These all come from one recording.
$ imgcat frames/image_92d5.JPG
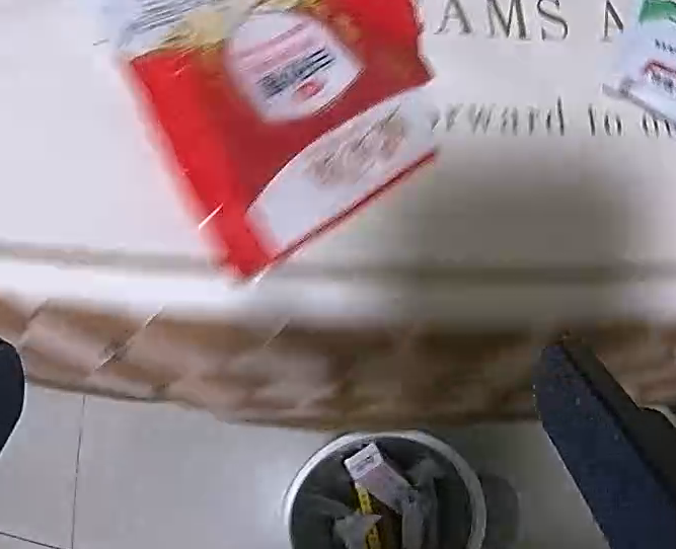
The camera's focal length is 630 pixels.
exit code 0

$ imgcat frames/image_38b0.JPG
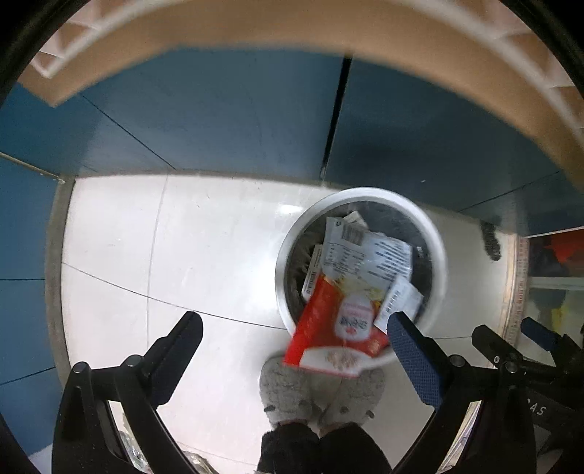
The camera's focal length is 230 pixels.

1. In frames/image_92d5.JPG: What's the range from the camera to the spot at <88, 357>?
13.5 inches
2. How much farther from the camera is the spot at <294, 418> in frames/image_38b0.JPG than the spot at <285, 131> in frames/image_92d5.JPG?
6.0 inches
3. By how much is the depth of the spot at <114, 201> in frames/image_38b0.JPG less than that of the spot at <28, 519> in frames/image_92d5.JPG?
15.8 inches
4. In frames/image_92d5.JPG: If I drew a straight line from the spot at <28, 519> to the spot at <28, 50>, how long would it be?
38.4 inches
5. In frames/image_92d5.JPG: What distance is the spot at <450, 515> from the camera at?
31.6 inches
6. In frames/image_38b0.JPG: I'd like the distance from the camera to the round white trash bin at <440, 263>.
11.0 inches
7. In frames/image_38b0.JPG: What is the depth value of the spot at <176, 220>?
22.6 inches
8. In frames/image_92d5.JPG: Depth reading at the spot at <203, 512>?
38.8 inches
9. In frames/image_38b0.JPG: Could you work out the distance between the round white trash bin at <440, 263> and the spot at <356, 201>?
6.3 inches
